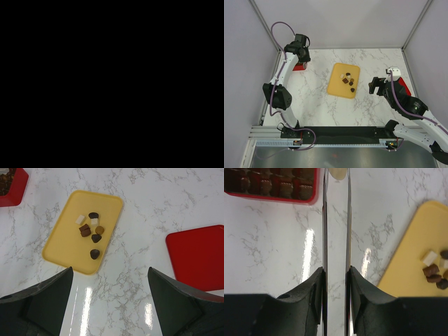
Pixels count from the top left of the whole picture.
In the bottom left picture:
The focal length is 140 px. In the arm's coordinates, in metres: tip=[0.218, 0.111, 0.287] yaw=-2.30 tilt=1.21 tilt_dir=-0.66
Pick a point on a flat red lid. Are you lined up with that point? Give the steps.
Flat red lid: at (196, 255)
Where the gripper would land if lowered straight down: (127, 290)
Gap right in the picture ≈ 0.208 m
Gap up in the picture ≈ 0.093 m
Picture right, in the arm's axes = (cos(yaw), sin(yaw)) = (cos(-2.30), sin(-2.30)) = (-0.666, -0.746)
Picture up, in the arm's axes = (-sin(yaw), cos(yaw)) = (0.746, -0.666)
Move = gap right × picture right + gap up × picture up = 0.208 × (-0.666, -0.746) + 0.093 × (0.746, -0.666) = (-0.069, -0.217) m
Target = tip + move = (0.218, 0.111) + (-0.069, -0.217) = (0.149, -0.106) m
Length of the move = √((-0.069)² + (-0.217)²) = 0.228 m
Lined up (within 0.02 m)? 0.228 ≥ 0.02, so no
